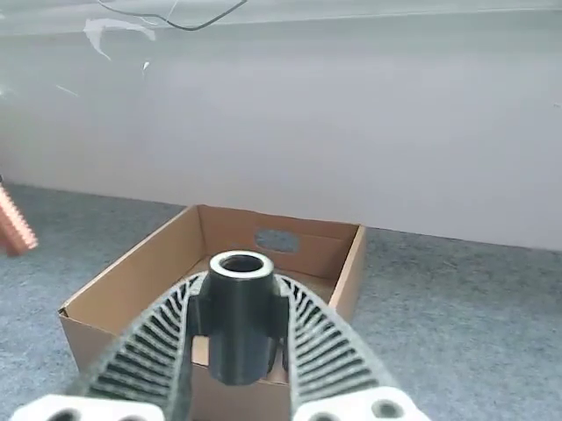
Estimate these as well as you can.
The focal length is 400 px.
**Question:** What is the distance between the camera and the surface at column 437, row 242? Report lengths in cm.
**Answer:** around 45 cm

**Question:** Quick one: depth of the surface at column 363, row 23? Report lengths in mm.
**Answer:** around 399 mm

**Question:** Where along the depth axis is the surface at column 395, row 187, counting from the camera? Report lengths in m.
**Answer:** around 0.46 m

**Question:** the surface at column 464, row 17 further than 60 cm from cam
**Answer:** no

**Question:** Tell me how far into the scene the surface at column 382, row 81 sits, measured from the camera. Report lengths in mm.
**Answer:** around 415 mm

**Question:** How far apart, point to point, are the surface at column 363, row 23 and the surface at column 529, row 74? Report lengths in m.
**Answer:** around 0.16 m

